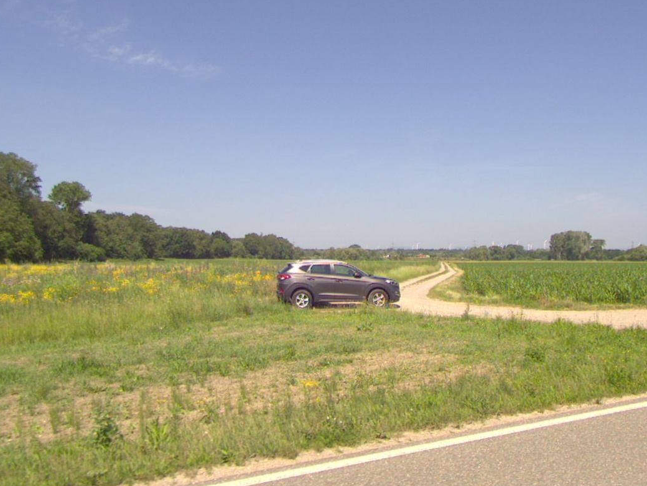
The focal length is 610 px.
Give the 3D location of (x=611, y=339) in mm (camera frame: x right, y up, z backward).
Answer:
(5717, -1829, -12313)

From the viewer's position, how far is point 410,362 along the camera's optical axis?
417 inches

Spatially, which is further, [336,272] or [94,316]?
[336,272]

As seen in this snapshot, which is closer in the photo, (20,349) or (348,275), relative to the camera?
(20,349)

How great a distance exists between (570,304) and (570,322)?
757cm

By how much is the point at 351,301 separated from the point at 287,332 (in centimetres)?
492

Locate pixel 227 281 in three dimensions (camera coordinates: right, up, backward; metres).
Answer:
(-3.77, -1.45, -23.88)

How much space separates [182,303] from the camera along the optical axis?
686 inches

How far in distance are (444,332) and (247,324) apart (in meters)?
5.05

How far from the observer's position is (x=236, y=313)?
1802 centimetres

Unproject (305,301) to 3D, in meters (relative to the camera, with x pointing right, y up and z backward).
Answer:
(-0.61, -1.88, -20.49)

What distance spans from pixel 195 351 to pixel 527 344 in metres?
6.32

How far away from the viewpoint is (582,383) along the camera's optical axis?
21.8ft

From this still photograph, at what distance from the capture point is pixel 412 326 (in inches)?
580

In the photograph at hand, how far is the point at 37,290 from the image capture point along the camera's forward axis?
61.3ft

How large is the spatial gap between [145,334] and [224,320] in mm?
3045

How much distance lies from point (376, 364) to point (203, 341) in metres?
4.13

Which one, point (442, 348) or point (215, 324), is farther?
point (215, 324)

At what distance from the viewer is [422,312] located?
17.5 metres

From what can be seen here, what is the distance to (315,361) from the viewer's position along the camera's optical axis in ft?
36.1

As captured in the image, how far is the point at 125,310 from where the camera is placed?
654 inches

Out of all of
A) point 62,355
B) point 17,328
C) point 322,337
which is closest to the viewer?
point 62,355

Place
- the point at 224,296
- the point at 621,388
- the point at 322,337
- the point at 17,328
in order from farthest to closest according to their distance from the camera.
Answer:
the point at 224,296
the point at 17,328
the point at 322,337
the point at 621,388
